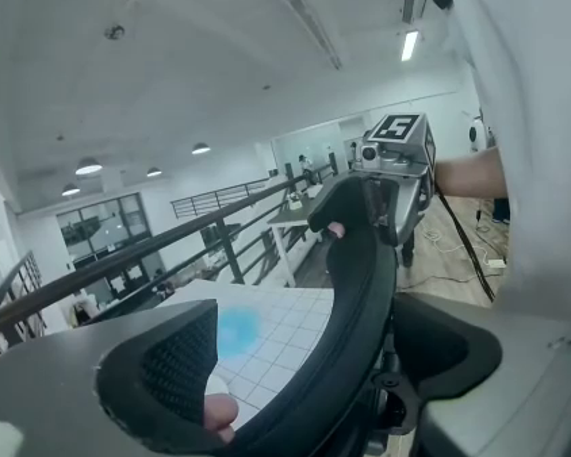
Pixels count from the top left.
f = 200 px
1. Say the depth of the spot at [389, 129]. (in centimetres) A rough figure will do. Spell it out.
twenty-five centimetres
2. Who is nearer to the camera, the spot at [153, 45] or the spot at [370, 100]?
the spot at [153, 45]
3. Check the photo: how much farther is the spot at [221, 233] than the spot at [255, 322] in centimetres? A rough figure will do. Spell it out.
ninety-five centimetres
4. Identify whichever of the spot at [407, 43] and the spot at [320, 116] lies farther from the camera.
the spot at [320, 116]
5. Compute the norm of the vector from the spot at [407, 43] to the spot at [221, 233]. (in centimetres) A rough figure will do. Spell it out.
four hundred nine centimetres
